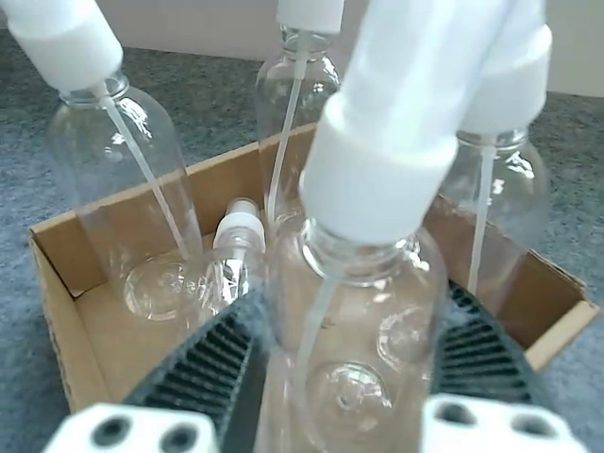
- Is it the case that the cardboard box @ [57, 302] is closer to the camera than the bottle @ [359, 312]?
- No
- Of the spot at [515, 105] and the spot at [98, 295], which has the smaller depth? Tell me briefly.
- The spot at [515, 105] is the nearer one.
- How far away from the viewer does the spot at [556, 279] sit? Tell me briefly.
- I'd estimate 153 mm.
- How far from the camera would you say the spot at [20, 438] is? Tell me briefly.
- Around 150 mm.
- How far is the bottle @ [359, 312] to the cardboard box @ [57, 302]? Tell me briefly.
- It's about 121 mm.
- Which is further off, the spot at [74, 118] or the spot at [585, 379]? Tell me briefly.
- That's the spot at [585, 379].
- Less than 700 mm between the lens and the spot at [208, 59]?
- Yes
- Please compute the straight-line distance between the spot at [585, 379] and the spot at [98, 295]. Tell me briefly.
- I'd say 205 mm.
